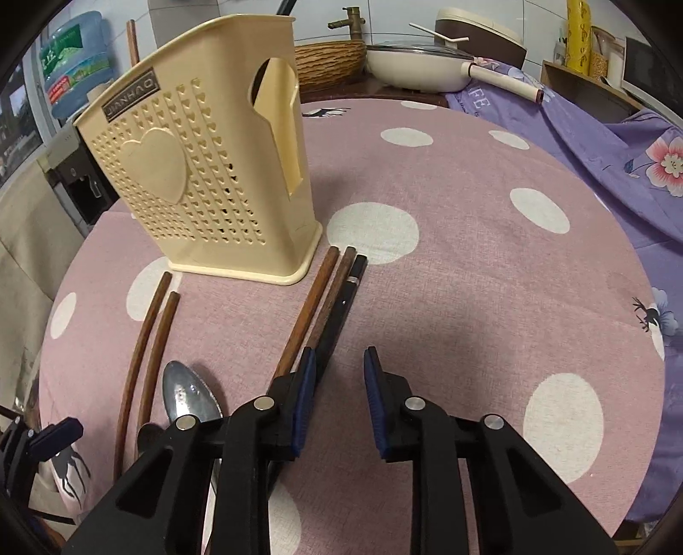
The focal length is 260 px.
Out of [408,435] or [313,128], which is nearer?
[408,435]

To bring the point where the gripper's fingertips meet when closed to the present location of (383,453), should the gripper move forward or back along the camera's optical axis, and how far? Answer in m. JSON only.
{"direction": "back", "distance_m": 0.063}

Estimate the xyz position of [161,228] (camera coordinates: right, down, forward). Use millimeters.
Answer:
(-131, -43, 155)

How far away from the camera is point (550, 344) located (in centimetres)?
12.3

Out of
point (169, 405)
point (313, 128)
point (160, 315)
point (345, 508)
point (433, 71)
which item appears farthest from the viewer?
point (433, 71)

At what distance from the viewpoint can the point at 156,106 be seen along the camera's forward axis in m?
0.072

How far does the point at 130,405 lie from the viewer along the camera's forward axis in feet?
0.406

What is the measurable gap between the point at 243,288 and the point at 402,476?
0.152 metres

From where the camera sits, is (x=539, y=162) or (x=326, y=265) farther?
(x=539, y=162)

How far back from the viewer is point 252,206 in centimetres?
12.1

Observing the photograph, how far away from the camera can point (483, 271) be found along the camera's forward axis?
161 millimetres

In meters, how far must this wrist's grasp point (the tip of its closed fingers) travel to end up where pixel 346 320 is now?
0.028

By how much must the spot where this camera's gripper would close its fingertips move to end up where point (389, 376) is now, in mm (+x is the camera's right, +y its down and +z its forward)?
(18, -2, -31)

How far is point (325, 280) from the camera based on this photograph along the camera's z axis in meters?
0.167

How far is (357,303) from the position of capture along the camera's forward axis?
0.515 ft

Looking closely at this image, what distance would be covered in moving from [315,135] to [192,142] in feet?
0.936

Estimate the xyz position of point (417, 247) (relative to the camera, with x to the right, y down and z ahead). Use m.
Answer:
(0.054, -0.029, 0.179)

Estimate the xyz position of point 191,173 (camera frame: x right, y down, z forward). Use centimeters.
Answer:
(-7.6, -5.8, 10.8)

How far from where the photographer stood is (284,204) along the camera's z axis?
132mm

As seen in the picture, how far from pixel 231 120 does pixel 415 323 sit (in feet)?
0.450

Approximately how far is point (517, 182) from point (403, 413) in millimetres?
277

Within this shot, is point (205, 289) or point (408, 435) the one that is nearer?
point (408, 435)

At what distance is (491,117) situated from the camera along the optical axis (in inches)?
16.89

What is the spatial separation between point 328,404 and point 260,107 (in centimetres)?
17.1

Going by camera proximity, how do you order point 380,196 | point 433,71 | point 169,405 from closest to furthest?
point 169,405, point 380,196, point 433,71

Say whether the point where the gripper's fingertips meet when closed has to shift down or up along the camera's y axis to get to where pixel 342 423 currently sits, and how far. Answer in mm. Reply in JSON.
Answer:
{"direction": "down", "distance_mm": 30}

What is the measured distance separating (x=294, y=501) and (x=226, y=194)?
0.510 ft
